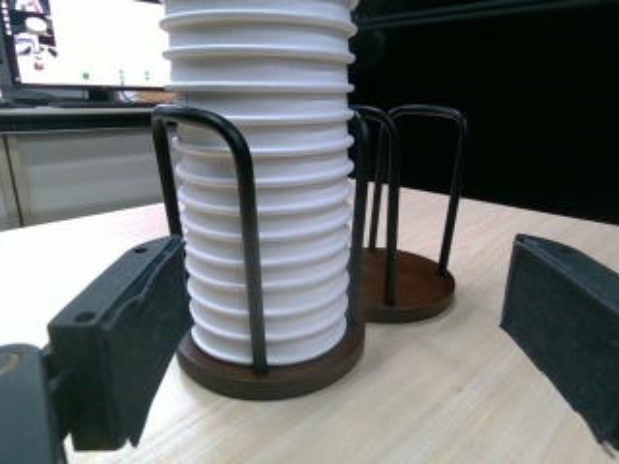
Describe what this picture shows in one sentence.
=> Two dark gripper jaws are open in front of a tall stack of white ribbed items in a round wooden holder with black metal loops, with a second holder behind it on a light wood-look table and part of a screen in the background.
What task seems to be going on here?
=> A gripper seems to be handling a stack of white cups or bowls in a holder, perhaps to move them between the two holders.
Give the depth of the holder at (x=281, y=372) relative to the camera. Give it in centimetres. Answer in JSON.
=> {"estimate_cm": 19.8}
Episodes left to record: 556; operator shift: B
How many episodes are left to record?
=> 556 episodes
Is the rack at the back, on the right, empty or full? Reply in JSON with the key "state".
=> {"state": "empty"}
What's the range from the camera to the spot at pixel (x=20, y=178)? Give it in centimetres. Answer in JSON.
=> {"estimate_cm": 128.5}
